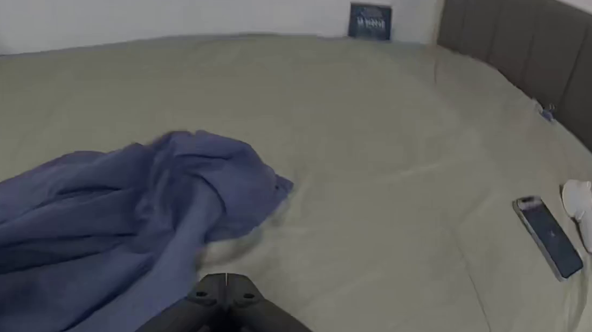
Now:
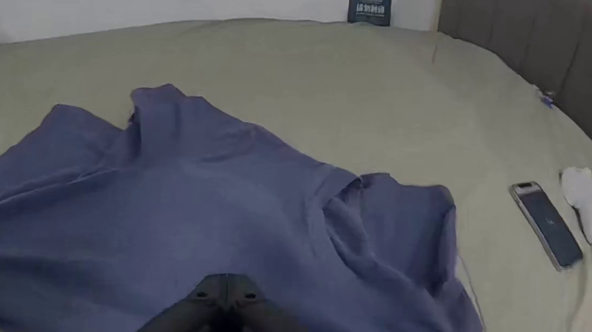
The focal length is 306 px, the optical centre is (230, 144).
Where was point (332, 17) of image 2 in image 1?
[334, 31]
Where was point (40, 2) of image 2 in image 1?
[41, 14]
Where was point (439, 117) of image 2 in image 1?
[443, 134]
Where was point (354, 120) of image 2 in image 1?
[361, 139]
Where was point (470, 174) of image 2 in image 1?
[474, 191]
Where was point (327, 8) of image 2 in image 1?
[328, 22]
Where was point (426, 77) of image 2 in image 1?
[428, 94]
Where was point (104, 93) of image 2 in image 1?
[110, 110]
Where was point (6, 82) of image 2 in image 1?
[8, 95]
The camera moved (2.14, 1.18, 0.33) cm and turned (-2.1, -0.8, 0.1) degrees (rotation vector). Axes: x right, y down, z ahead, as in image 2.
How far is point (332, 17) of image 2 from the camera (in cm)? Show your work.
Match in image 1: (334, 31)
Lens distortion: too large to triangulate
Estimated depth: about 104.8 cm
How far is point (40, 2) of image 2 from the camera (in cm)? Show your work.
Match in image 1: (41, 14)
Lens distortion: too large to triangulate
Estimated depth: about 99.8 cm
